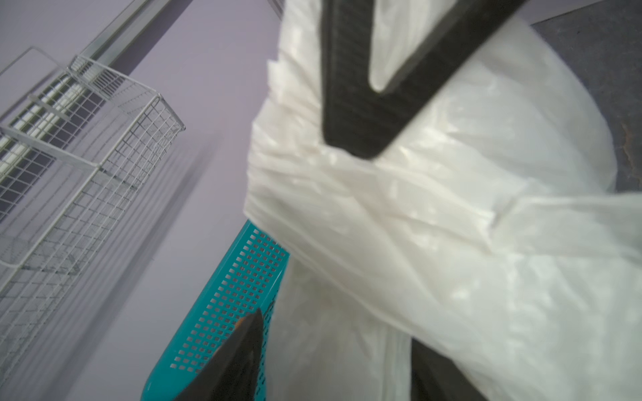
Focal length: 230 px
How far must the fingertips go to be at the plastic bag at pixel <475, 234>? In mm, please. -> The gap is 69 mm.
